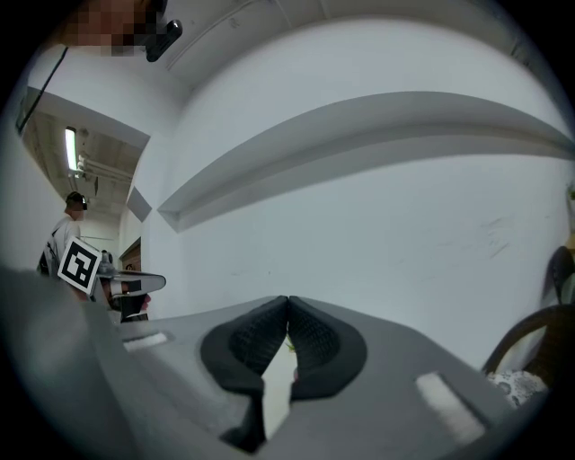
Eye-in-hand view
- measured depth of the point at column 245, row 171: 571 millimetres
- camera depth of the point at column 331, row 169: 449 millimetres
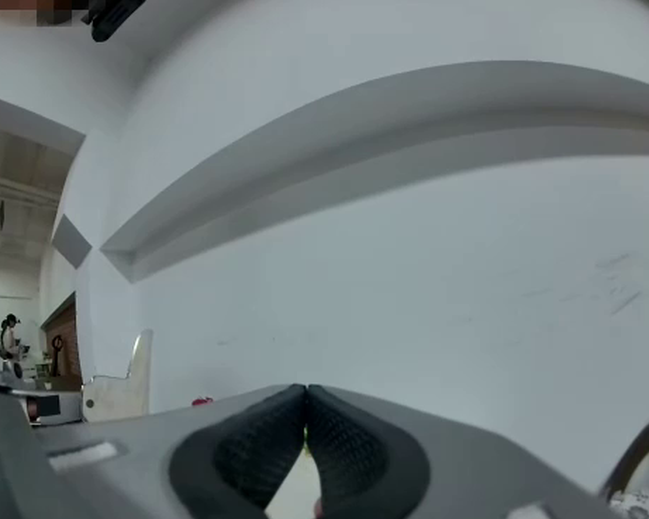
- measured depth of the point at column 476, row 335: 363 millimetres
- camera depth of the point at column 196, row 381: 545 millimetres
